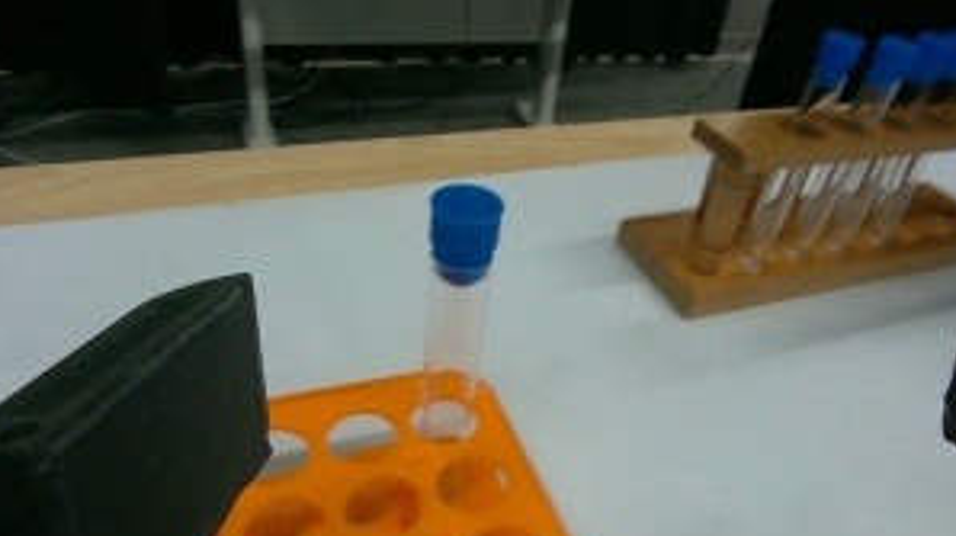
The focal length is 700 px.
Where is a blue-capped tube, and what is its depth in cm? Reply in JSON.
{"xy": [466, 203], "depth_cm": 15.6}
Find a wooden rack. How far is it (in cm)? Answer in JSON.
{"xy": [947, 235], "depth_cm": 40.4}
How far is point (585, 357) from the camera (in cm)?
29.4
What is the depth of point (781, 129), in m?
0.302
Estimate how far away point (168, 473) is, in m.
0.069
